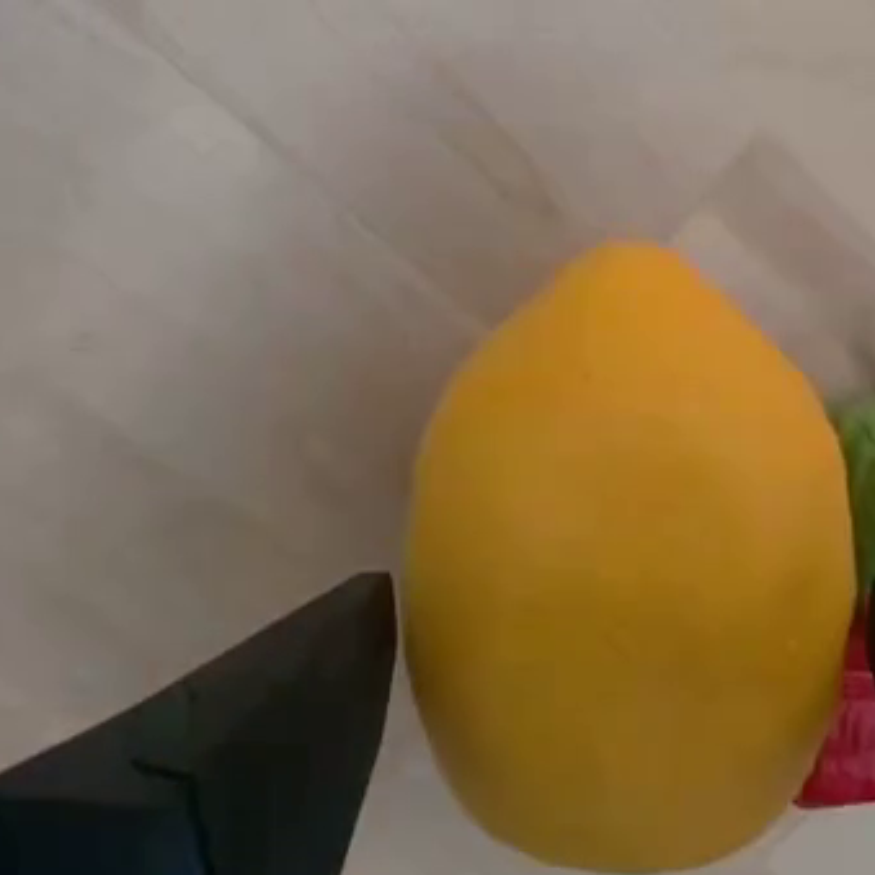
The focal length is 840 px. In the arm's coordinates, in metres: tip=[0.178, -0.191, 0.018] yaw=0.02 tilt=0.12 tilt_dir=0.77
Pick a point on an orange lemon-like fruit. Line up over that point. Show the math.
Orange lemon-like fruit: at (633, 520)
Spot straight below the gripper: (640, 609)
Gap right in the image ≈ -0.005 m
Gap up in the image ≈ 0.020 m
Image right, in the arm's axes = (cos(yaw), sin(yaw)) = (cos(0.02), sin(0.02)) = (1.000, 0.020)
Image up, in the arm's axes = (-sin(yaw), cos(yaw)) = (-0.020, 1.000)
Move = gap right · image right + gap up · image up = -0.005 · (1.000, 0.020) + 0.020 · (-0.020, 1.000) = (-0.005, 0.020) m
Goal = tip + move = (0.178, -0.191) + (-0.005, 0.020) = (0.173, -0.171) m
Distance to move = √((-0.005)² + 0.020²) = 0.021 m
Already lined up (within 0.02 m)? 0.021 ≥ 0.02, so no
